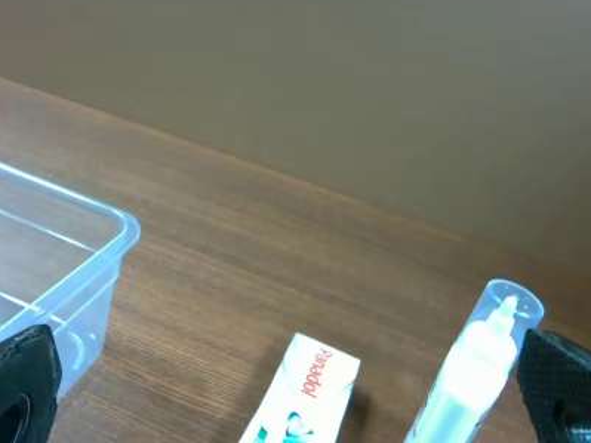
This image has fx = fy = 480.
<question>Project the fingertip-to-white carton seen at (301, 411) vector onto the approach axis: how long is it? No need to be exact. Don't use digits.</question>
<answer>one hundred twenty-nine millimetres</answer>
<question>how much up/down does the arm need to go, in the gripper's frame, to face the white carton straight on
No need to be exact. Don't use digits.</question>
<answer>down: one hundred seventy-five millimetres</answer>
